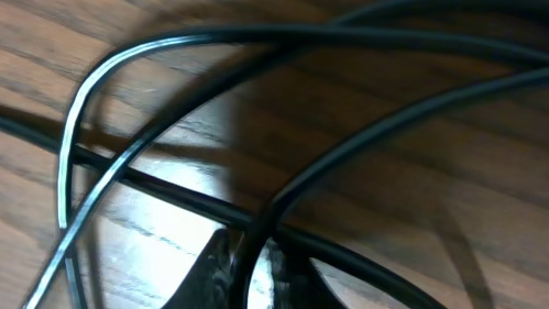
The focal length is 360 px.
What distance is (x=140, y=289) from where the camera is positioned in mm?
109

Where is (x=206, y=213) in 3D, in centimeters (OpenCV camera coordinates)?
(-1.9, 1.6, 9.6)

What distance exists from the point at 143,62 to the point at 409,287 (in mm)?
89

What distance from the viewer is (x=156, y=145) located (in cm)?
9.3

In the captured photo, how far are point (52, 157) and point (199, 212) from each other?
0.150 feet

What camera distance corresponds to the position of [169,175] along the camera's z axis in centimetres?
9.6

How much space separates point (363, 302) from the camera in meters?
0.10

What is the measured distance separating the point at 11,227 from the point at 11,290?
0.03 meters

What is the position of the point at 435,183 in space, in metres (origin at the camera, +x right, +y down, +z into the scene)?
(0.039, 0.007, 0.090)

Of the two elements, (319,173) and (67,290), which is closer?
(319,173)

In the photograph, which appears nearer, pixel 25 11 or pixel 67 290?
pixel 25 11

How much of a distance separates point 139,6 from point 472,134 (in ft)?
0.28

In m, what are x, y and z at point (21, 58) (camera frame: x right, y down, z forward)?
(-0.068, -0.026, 0.088)

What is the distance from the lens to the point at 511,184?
0.09 m

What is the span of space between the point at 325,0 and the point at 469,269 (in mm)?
77

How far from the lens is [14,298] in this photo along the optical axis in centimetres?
11.5

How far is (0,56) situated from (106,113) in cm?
3.3

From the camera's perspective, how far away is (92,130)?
0.09 m

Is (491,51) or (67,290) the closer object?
(491,51)

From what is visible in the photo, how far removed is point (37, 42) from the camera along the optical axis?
0.284 ft

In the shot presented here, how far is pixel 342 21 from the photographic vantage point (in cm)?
7.9
